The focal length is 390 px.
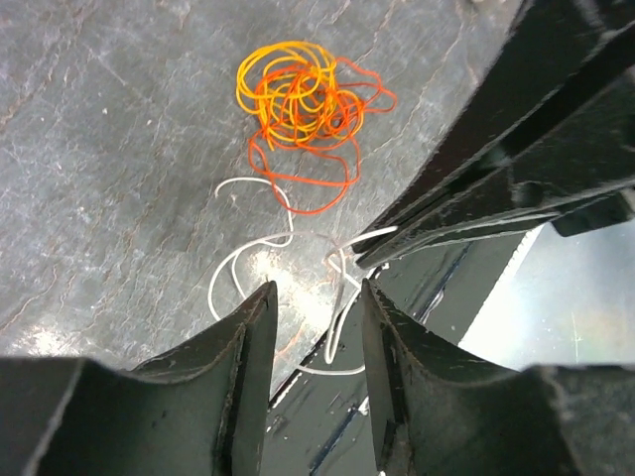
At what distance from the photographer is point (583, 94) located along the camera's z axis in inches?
3.46

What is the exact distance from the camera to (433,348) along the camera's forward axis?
0.274ft

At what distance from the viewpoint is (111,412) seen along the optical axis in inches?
1.56

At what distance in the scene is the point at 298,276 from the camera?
29.9cm

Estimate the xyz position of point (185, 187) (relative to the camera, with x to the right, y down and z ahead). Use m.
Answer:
(-0.094, -0.035, 0.264)

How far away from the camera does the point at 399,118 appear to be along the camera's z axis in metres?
0.352

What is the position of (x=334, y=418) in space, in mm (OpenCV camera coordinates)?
(9, 141, 304)

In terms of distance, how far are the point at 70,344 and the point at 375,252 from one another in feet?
0.637

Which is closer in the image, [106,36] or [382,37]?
[106,36]

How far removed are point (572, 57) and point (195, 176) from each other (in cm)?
23.2

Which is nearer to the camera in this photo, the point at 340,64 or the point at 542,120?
the point at 542,120

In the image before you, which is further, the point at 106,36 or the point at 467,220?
the point at 106,36

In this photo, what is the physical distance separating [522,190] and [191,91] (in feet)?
0.769

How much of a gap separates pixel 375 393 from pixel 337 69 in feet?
0.940

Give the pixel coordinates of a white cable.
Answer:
(234,268)

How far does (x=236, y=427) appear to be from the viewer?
7.8 cm

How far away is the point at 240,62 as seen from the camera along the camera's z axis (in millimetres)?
286

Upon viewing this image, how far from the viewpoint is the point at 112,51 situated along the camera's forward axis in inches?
9.74
